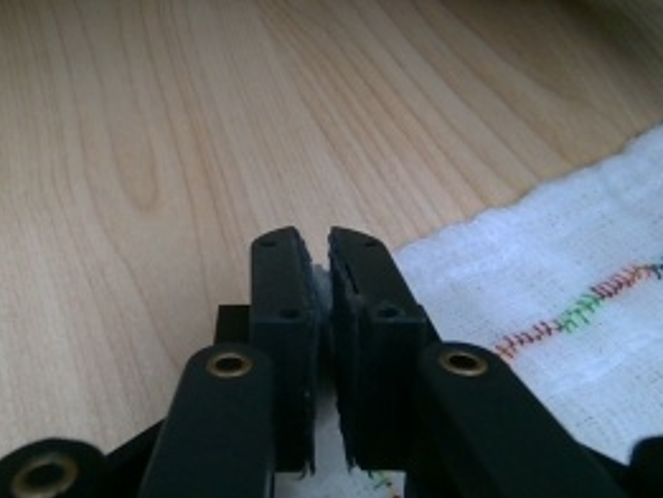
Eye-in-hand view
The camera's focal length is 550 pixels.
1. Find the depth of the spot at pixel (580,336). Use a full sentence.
The spot at pixel (580,336) has a depth from the camera of 0.134 m.
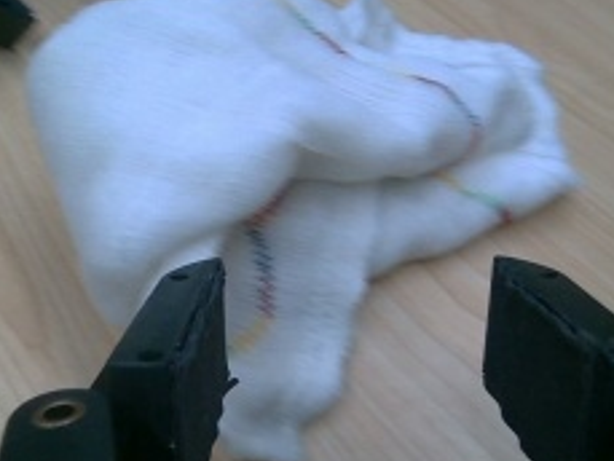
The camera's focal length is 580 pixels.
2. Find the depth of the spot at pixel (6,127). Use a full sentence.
The spot at pixel (6,127) has a depth from the camera of 0.203 m.
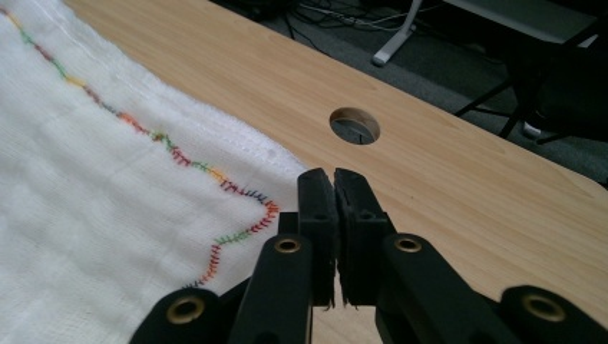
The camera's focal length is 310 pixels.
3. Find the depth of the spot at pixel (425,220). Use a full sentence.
The spot at pixel (425,220) has a depth from the camera of 0.242 m.
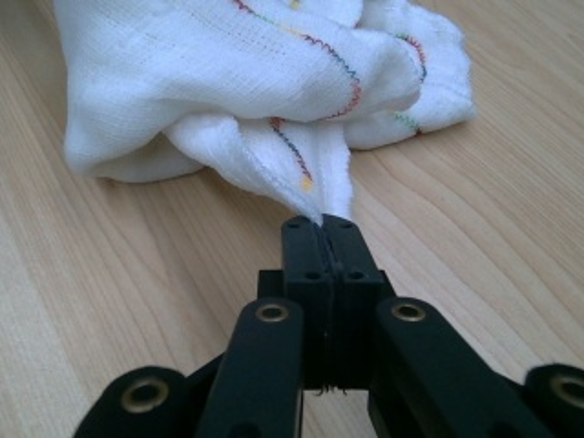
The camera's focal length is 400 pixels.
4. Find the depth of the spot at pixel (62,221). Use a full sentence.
The spot at pixel (62,221) has a depth from the camera of 0.147 m.
